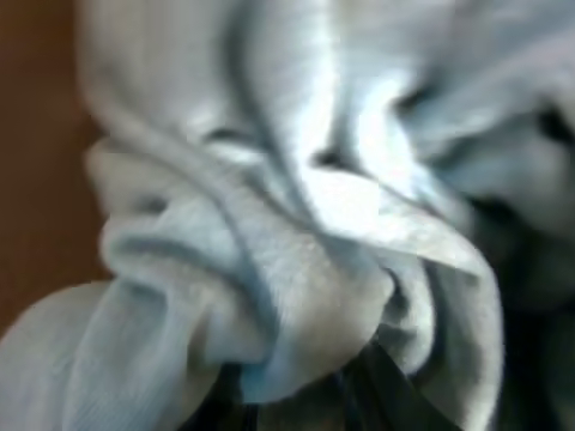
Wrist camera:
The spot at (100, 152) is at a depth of 95 mm.
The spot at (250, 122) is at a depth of 88 mm.
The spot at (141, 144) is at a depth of 93 mm.
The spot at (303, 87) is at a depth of 86 mm.
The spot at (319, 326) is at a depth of 71 mm.
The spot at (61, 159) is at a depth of 97 mm.
